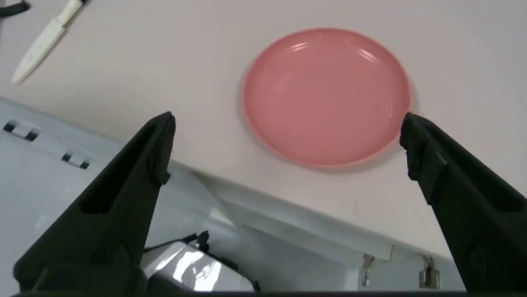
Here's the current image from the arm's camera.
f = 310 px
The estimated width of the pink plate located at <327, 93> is 17 cm.
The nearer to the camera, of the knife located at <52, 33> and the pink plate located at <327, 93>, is the pink plate.
